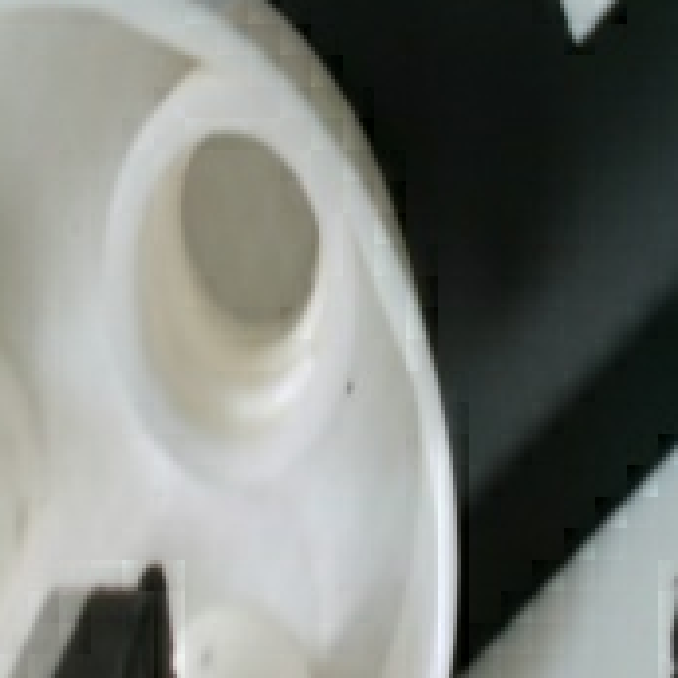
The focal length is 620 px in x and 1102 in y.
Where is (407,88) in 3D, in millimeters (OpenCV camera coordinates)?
(12, -24, 105)

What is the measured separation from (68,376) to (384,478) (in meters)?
0.06

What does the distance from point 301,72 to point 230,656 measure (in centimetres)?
6.1

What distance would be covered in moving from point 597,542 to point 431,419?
5.2 centimetres

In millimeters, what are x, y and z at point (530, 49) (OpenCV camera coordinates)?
(33, -28, 104)

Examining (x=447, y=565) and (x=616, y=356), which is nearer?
(x=447, y=565)

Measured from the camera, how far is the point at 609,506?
122mm

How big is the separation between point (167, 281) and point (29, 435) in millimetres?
29

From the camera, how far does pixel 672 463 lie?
0.389 ft

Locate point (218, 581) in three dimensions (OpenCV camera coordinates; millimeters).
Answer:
(-22, 25, 118)

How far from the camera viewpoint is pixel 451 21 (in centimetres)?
10.3

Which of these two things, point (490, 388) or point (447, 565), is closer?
point (447, 565)

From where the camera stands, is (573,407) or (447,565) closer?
(447,565)

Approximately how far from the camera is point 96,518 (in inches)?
4.43

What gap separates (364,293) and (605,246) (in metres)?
0.04

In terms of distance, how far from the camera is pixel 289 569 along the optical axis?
0.385 ft

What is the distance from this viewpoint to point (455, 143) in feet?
0.35

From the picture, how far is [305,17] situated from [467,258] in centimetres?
3.7

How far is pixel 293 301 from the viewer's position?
0.11m

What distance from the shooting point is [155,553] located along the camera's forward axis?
115 mm

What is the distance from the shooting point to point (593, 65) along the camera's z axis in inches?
4.10
